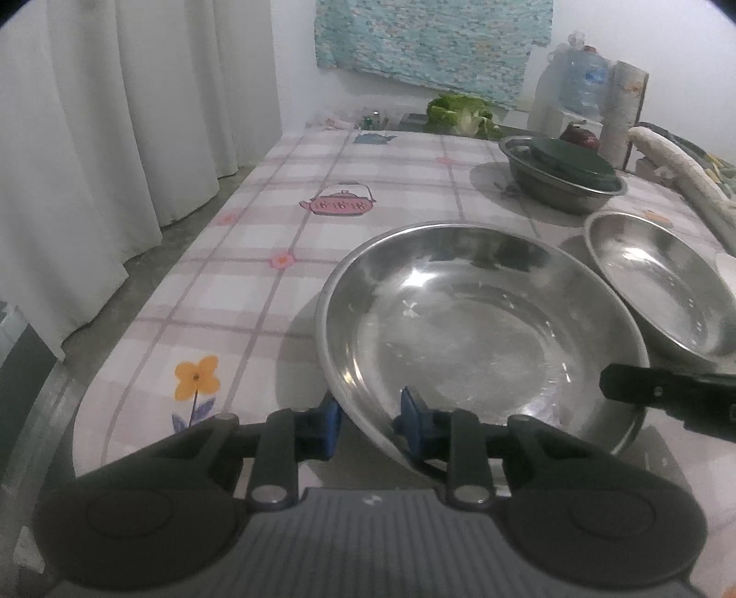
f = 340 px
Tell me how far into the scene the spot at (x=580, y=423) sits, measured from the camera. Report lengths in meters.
roughly 0.155 meters
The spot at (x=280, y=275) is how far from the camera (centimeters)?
roughly 25.6 centimeters
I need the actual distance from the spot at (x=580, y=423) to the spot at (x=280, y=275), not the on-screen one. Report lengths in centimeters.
roughly 22.7 centimeters
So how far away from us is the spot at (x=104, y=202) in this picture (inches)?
roughly 33.5 inches
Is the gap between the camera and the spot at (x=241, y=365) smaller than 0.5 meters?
yes
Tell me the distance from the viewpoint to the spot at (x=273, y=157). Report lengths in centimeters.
roughly 44.2 centimeters
